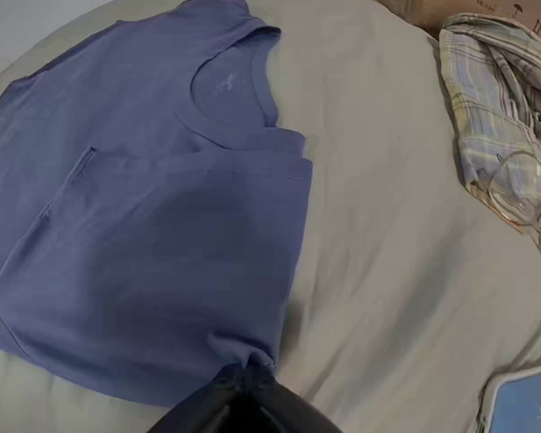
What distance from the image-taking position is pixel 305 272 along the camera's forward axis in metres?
0.134

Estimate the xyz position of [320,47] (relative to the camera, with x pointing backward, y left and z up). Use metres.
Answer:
(-0.242, -0.058, 0.188)

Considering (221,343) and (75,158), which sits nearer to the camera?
(221,343)

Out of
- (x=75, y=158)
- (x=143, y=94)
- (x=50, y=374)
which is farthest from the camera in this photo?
(x=143, y=94)

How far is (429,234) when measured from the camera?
0.144 m

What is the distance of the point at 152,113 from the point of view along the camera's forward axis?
0.198 meters

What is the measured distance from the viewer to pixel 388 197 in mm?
155

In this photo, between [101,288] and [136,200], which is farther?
[136,200]

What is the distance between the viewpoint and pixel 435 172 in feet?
0.547

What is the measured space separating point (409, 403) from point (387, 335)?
1.69 inches

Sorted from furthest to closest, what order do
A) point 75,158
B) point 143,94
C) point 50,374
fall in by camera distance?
point 143,94 → point 75,158 → point 50,374

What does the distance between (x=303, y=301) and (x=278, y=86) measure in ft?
0.586

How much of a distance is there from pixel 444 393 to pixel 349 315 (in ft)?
0.261

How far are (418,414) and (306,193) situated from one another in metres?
0.147

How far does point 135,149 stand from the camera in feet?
0.585

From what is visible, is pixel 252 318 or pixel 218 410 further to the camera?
pixel 252 318

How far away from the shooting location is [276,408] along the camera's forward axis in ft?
0.206

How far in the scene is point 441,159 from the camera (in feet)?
0.566

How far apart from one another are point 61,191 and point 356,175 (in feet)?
0.748

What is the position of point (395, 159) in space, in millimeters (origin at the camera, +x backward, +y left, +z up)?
(-170, -91, 44)

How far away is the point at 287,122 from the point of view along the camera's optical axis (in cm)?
18.5

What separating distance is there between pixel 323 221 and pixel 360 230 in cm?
2.2

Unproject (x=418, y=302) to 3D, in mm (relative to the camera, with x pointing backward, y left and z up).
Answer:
(-124, -86, -45)
